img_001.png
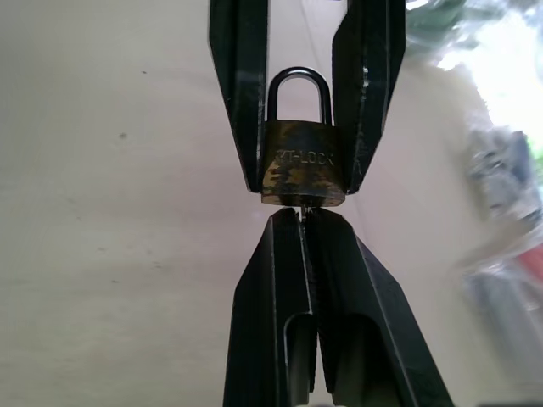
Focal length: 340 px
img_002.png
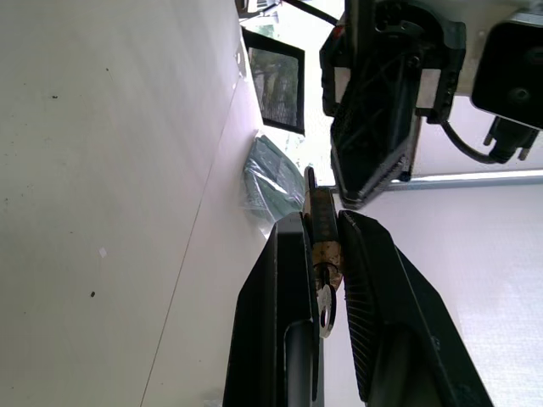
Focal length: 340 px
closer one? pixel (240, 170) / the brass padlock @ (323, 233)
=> brass padlock @ (323, 233)
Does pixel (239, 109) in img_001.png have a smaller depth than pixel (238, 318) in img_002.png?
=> Nope.
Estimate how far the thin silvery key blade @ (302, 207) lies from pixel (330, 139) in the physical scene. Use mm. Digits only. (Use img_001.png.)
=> 20
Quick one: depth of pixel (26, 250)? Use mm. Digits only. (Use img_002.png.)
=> 169
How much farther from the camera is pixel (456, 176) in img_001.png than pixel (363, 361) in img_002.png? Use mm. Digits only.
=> 309
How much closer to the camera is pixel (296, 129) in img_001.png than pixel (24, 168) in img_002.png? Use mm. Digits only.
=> 80
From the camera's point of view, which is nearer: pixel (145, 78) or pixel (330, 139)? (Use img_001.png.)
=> pixel (330, 139)
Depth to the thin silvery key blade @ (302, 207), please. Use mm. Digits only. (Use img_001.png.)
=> 89
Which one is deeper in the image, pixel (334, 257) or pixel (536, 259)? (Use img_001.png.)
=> pixel (536, 259)
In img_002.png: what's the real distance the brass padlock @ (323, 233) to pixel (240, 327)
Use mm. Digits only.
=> 36
